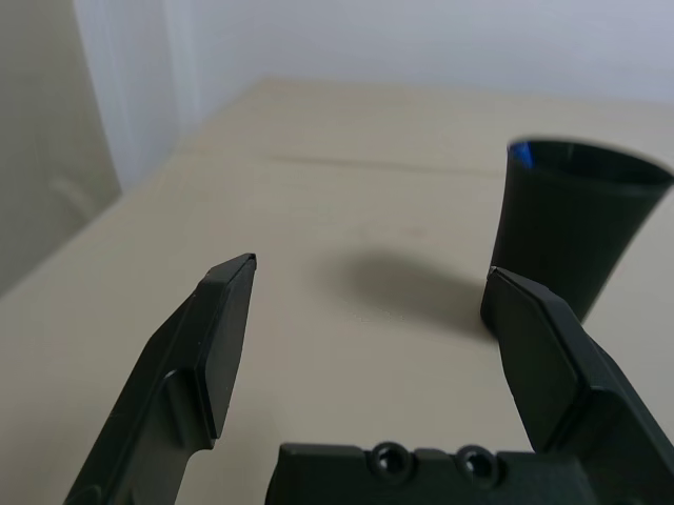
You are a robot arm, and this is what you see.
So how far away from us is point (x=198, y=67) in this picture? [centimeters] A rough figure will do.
91 centimeters.
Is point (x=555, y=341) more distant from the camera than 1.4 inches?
Yes.
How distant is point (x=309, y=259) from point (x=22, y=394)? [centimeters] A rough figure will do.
20 centimeters.
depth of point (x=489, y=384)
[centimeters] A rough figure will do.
23 centimeters.
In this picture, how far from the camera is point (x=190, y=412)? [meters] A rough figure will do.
0.08 meters.
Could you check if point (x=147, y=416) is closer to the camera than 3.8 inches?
Yes.
